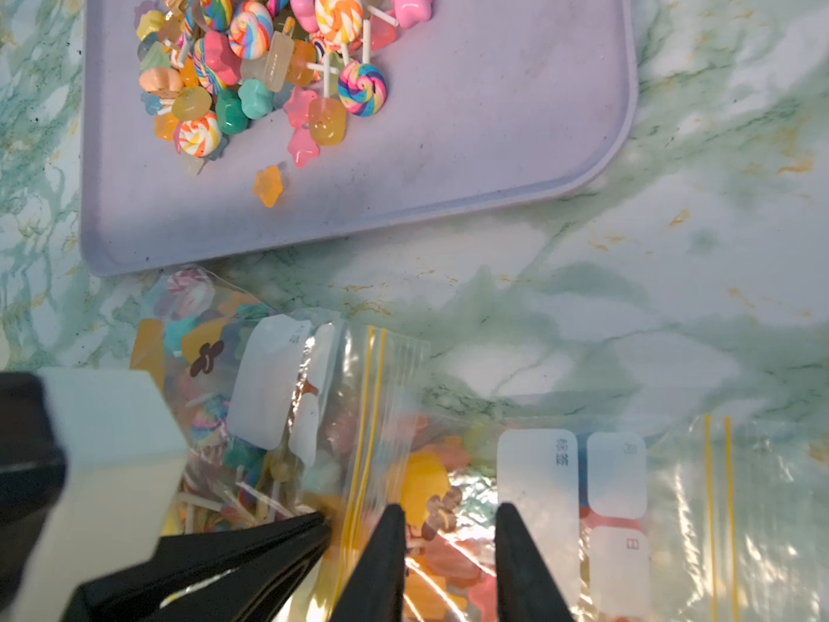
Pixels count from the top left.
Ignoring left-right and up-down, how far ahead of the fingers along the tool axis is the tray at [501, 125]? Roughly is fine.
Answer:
Still 13 cm.
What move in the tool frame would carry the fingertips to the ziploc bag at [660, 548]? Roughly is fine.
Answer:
You'd move 8 cm to the right, 4 cm down and 2 cm forward.
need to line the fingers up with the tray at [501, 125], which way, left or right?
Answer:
Right, as far as I can tell.
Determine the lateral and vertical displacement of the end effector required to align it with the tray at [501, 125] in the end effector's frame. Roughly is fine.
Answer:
To line the gripper up with the tray at [501, 125] in its own frame, it should move 3 cm to the right and 7 cm up.
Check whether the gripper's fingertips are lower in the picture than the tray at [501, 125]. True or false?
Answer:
True.
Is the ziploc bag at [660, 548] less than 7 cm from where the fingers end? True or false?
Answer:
false
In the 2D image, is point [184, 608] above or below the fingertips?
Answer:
Point [184, 608] appears below the fingertips in the 2D image.
